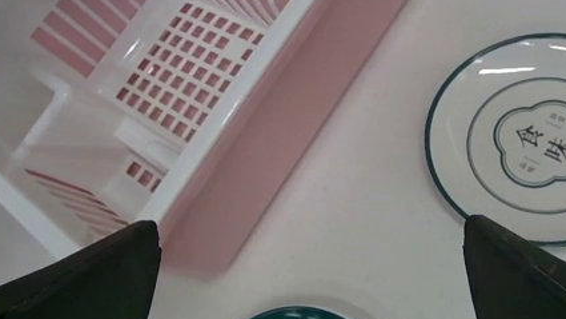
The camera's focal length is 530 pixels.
How long is a straight line from the fingertips to the plate seen at [549, 136]?
A. 7.4 inches
B. 21.6 inches
C. 36.8 inches
D. 12.6 inches

D

